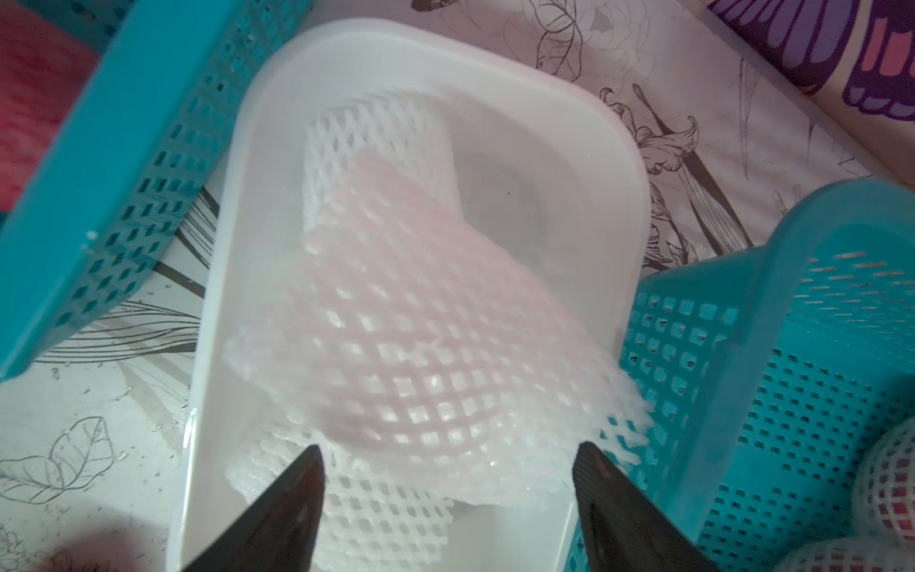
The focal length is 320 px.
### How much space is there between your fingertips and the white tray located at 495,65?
12.9 cm.

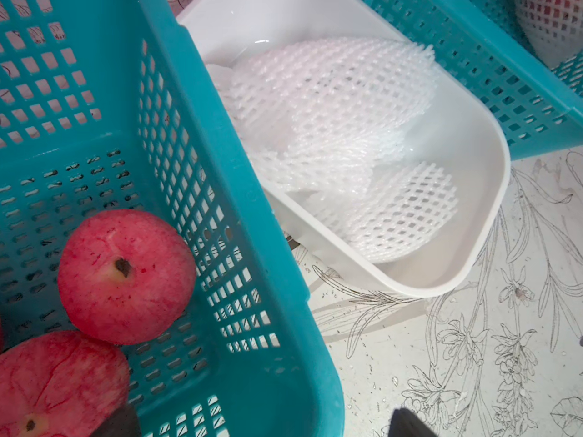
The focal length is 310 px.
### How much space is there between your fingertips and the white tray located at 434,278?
15.7 cm.

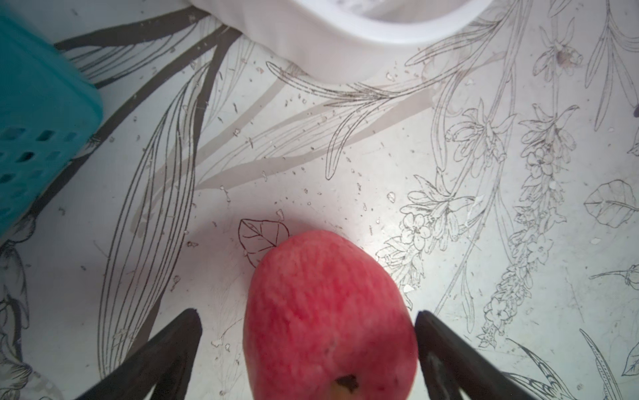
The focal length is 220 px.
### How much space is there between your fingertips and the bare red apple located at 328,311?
2.8 cm.

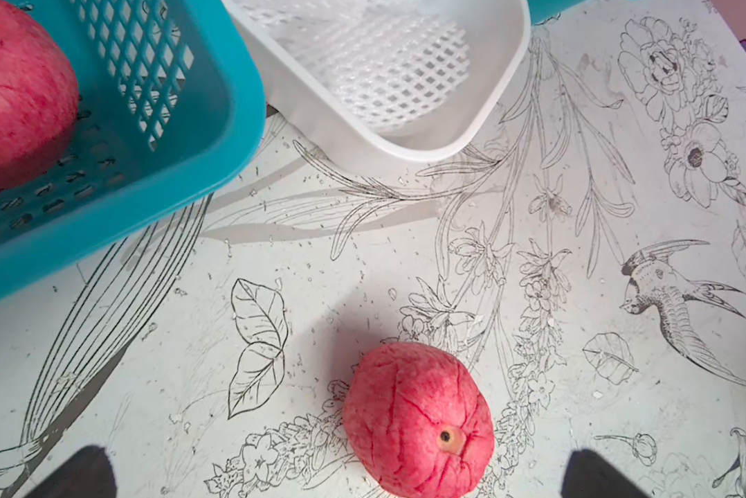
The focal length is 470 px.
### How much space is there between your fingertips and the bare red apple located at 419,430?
12.1 cm.

